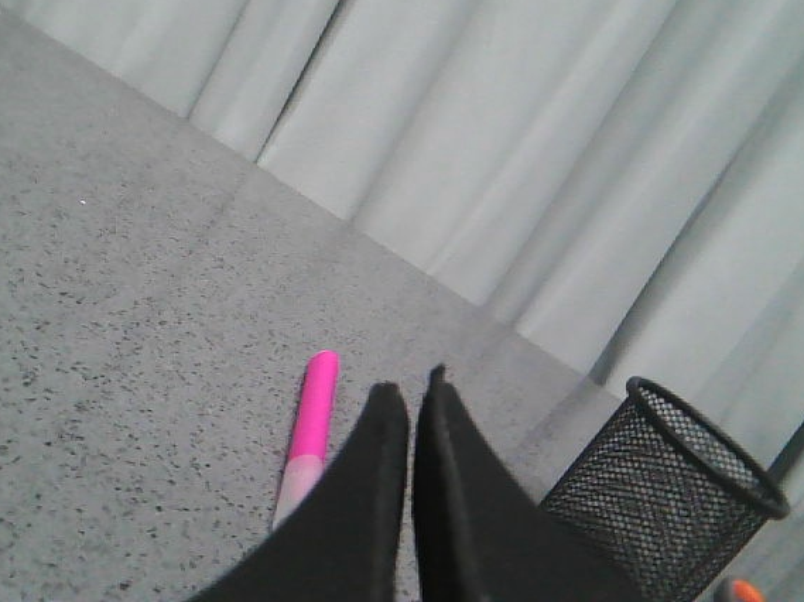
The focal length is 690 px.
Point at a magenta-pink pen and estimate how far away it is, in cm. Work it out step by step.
Pixel: (304, 468)
Opposite edges: (292, 437), (327, 445)
Size in the image = √((327 - 292)² + (445 - 437)²) = 36 px
Physical size ≈ 1.5 cm
Depth = focal length · physical size / size in the image = 690 · 1.5 / 36 = 28.8 cm
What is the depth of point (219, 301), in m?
0.38
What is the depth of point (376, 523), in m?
0.07
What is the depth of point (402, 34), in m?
0.62
